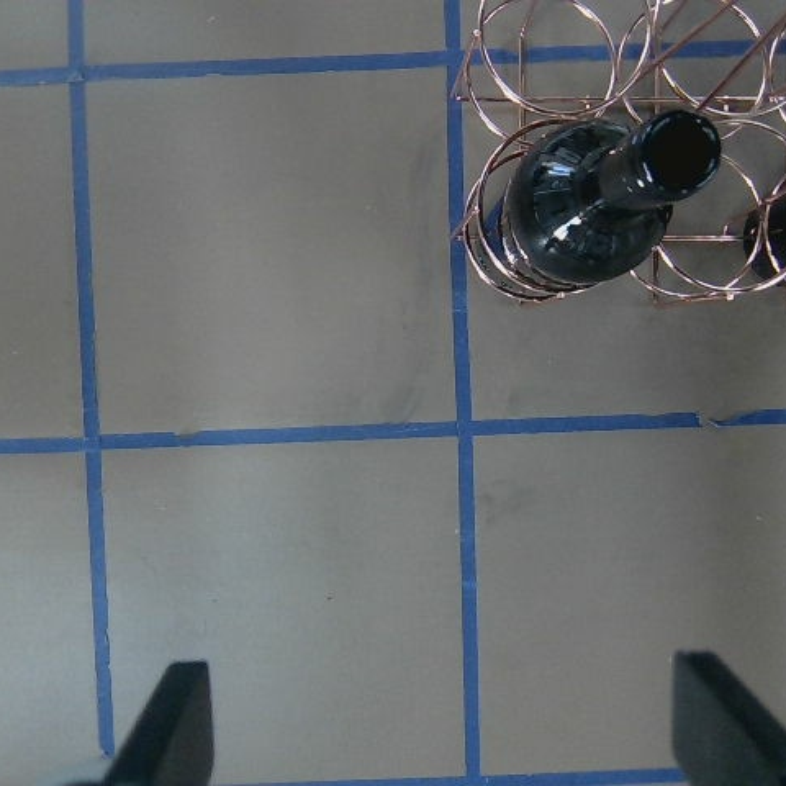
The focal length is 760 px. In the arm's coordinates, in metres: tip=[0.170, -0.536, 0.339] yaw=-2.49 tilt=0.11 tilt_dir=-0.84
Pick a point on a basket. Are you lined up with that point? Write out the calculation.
Basket: at (719, 262)
Where the gripper would land: (405, 488)
Error right in the picture ~ 0.205 m
Error up in the picture ~ 0.144 m
Picture right, in the arm's axes = (cos(yaw), sin(yaw)) = (cos(-2.49), sin(-2.49)) = (-0.795, -0.606)
Picture up, in the arm's axes = (-sin(yaw), cos(yaw)) = (0.606, -0.795)
Move = error right * picture right + error up * picture up = 0.205 * (-0.795, -0.606) + 0.144 * (0.606, -0.795) = (-0.076, -0.239) m
New position = tip + move = (0.170, -0.536) + (-0.076, -0.239) = (0.094, -0.775) m
Length of the move = sqrt((-0.076)**2 + (-0.239)**2) = 0.251 m
Lined up (within 0.02 m)? 0.251 >= 0.02, so no
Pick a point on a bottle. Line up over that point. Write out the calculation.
Bottle: at (591, 207)
Where the gripper would land: (405, 488)
Error right in the picture ~ 0.072 m
Error up in the picture ~ 0.135 m
Picture right, in the arm's axes = (cos(yaw), sin(yaw)) = (cos(-2.49), sin(-2.49)) = (-0.795, -0.606)
Picture up, in the arm's axes = (-sin(yaw), cos(yaw)) = (0.606, -0.795)
Move = error right * picture right + error up * picture up = 0.072 * (-0.795, -0.606) + 0.135 * (0.606, -0.795) = (0.025, -0.151) m
New position = tip + move = (0.170, -0.536) + (0.025, -0.151) = (0.195, -0.687) m
Length of the move = sqrt(0.025**2 + (-0.151)**2) = 0.153 m
Already lined up (within 0.02 m)? 0.153 >= 0.02, so no
